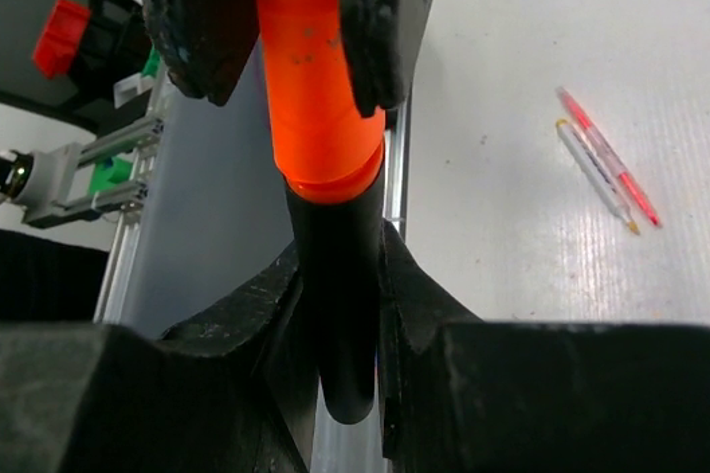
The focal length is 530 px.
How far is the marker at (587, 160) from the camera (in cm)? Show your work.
Real size ≈ 11.2 cm
Opposite edges: (559, 119), (637, 234)
Size in pixels = √((637 − 559)² + (234 − 119)²) = 139 px
Distance = focal length × real size ÷ size in pixels = 530 × 11.2 ÷ 139 = 42.7 cm
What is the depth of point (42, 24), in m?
1.422
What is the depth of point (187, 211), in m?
0.784
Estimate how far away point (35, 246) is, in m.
1.061
